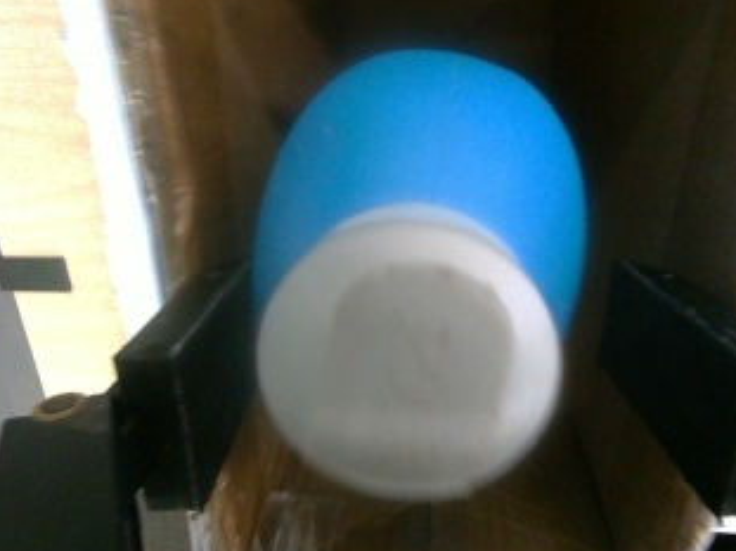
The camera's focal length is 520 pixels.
the point at (711,225) or the point at (228,138) farther away = point at (228,138)
depth to the point at (228,76) (cm) = 10.2
the point at (637,74) or the point at (86,334) in front = point at (637,74)
3D dist the point at (228,76) to the point at (228,138) (cm) = 1.2
sensor-to-point at (41,360) distance (cm) = 32.5
the point at (228,204) depth (from camera) (cm) = 9.9
